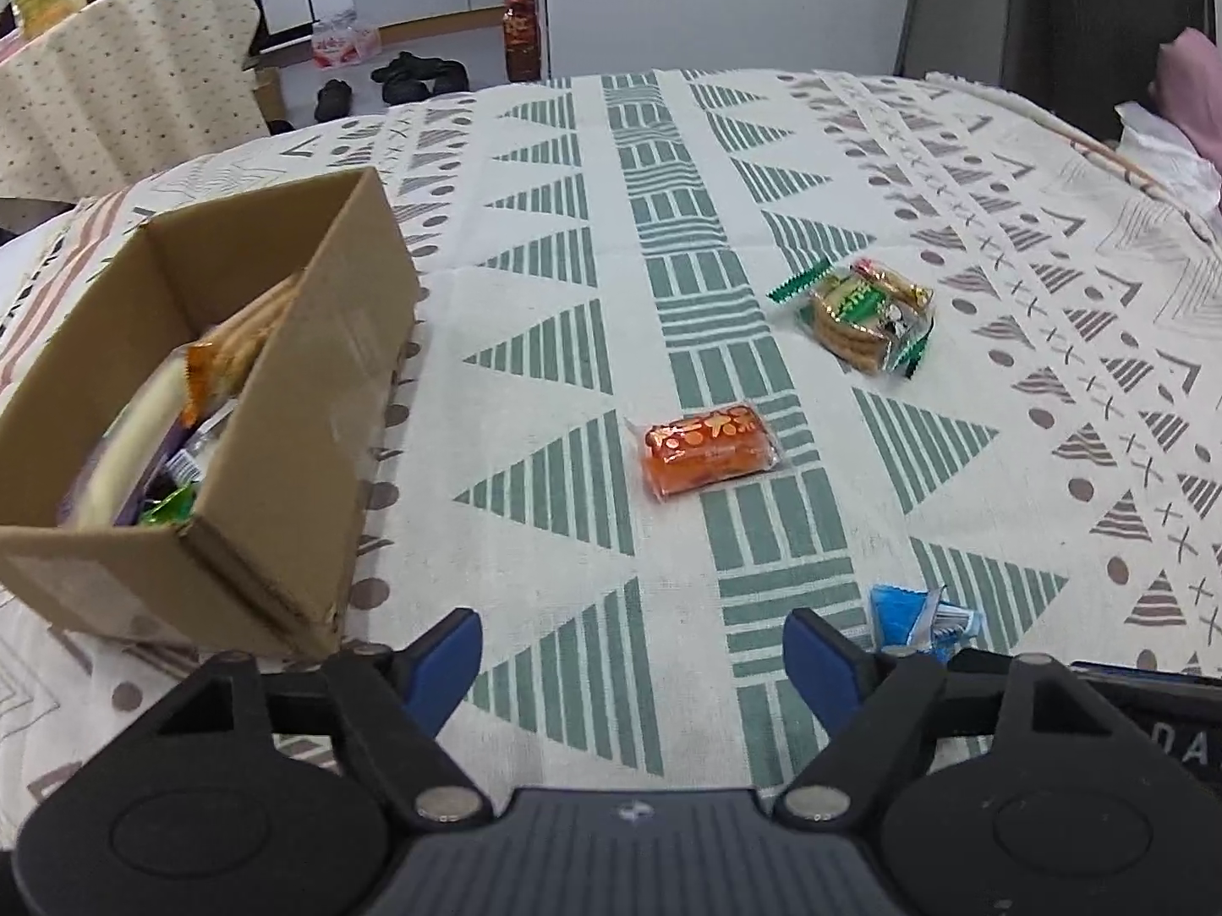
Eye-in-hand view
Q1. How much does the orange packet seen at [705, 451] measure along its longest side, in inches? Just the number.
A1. 2.1

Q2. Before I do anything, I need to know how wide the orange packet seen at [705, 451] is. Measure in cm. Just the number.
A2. 2.9

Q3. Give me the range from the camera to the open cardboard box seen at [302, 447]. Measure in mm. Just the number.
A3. 182

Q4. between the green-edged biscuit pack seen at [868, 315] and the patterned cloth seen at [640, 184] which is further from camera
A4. patterned cloth

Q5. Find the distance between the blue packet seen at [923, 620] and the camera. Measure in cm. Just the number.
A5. 19.7

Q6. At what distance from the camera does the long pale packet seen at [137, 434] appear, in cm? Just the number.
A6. 20.9

